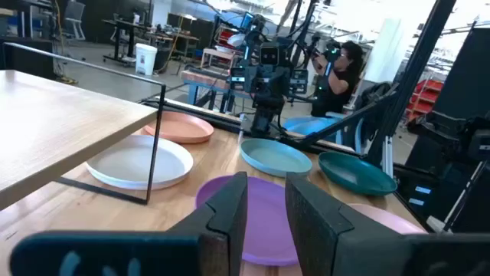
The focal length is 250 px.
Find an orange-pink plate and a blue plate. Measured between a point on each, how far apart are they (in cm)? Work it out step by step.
Orange-pink plate: pixel (186, 129), depth ≈ 69.0 cm
Blue plate: pixel (271, 156), depth ≈ 65.4 cm
Difference across the image ≈ 24.3 cm
Depth difference = 69.0 - 65.4 = 3.6 cm
Straight-line distance = √(difference across the image² + depth difference²) = √(24.3² + 3.6²) = 24.6 cm
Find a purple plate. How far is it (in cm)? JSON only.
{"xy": [269, 250], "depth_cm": 33.4}
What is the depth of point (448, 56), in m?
3.312
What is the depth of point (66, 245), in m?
0.034
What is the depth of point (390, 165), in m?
0.705
